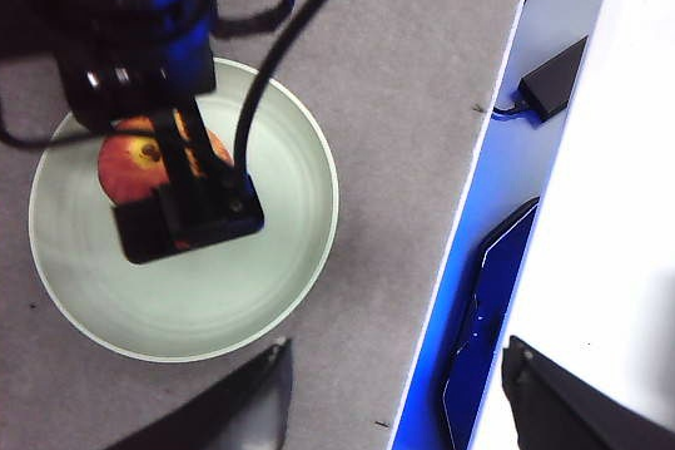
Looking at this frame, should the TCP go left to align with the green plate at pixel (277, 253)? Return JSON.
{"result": true}
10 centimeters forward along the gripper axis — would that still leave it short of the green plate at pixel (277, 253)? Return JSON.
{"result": true}
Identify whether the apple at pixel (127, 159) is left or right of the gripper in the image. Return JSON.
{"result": "left"}
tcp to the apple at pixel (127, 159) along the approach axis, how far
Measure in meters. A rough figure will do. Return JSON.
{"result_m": 0.20}
